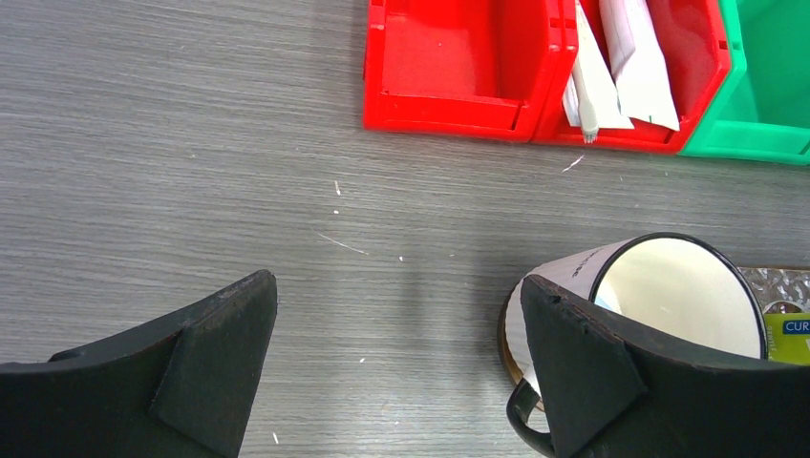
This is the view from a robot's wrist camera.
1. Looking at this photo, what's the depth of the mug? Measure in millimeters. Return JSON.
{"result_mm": 213}
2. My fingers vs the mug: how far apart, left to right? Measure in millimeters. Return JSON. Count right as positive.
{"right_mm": 134}
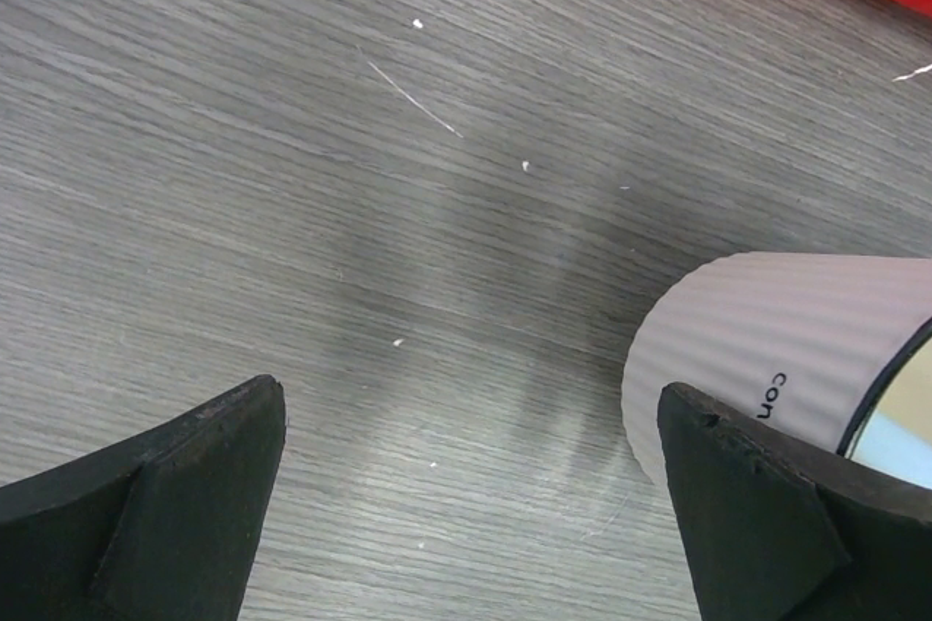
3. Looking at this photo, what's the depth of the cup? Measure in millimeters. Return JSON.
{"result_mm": 120}
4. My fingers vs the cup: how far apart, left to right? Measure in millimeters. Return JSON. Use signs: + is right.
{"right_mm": 69}
